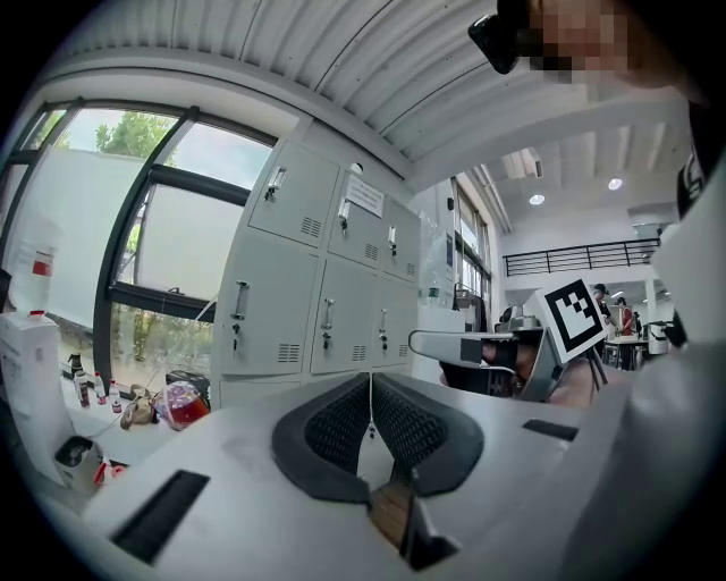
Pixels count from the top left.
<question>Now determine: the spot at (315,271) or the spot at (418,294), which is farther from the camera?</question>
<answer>The spot at (418,294)</answer>
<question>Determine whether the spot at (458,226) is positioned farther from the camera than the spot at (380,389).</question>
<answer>Yes</answer>
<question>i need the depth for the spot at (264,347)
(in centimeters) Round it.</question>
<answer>46 centimetres</answer>
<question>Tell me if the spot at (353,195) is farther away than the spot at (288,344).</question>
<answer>Yes</answer>
